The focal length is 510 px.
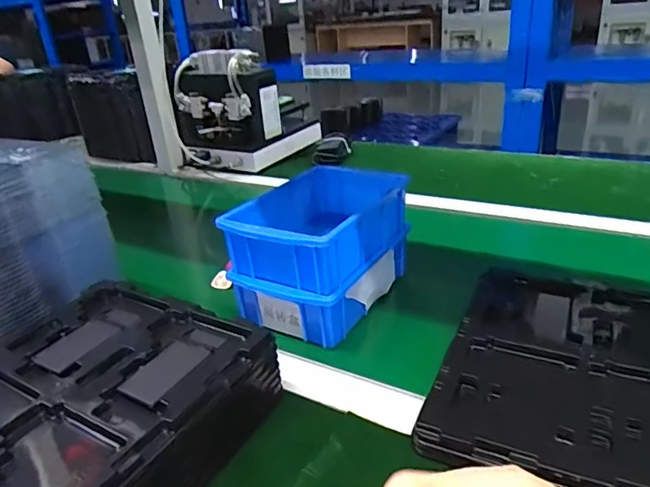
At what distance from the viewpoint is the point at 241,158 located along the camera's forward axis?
101.7 cm

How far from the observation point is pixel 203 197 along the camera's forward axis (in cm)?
107.9

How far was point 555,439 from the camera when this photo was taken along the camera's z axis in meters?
0.36

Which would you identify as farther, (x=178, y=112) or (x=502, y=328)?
(x=178, y=112)

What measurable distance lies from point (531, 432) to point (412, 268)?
0.31 metres

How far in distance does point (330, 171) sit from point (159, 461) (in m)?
0.41

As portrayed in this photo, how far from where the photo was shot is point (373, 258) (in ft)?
1.79

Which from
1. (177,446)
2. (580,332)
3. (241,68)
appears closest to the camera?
(177,446)

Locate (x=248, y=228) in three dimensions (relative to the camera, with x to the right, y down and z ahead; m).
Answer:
(-0.072, -0.014, 0.480)

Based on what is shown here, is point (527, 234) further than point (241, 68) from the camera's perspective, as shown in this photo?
No

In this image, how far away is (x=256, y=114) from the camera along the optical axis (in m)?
0.99

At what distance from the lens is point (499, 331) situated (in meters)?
0.48

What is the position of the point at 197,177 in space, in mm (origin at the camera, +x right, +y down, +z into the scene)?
(-266, -139, 1068)

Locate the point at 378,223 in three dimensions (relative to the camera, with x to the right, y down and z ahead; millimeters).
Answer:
(57, -21, 544)

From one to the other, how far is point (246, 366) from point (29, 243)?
271 mm

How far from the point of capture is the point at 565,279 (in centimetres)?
56.4

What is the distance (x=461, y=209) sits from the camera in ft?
2.37

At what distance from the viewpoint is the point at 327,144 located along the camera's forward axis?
1041mm

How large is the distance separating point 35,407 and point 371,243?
0.33m

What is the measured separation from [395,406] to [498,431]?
88 mm

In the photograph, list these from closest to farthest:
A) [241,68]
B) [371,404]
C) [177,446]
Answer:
[177,446] → [371,404] → [241,68]

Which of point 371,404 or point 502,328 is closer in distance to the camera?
point 371,404

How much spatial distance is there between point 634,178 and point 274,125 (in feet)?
2.13
